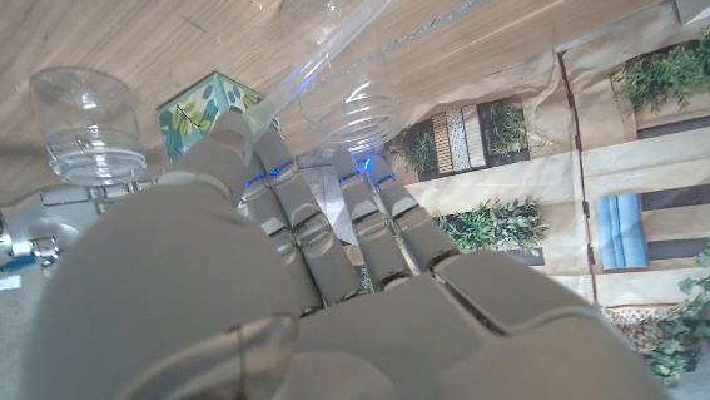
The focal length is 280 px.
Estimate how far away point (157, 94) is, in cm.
34.3
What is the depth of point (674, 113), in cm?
44.9
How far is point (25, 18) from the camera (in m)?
0.211
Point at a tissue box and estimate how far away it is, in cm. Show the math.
Location: (216, 95)
Edge pixels: (163, 137), (239, 82)
Apparent span = √((239 − 163)² + (137 − 82)²) = 94 px
Real span ≈ 11.6 cm
Distance = focal length × real span / apparent span = 280 × 11.6 / 94 = 34.6 cm
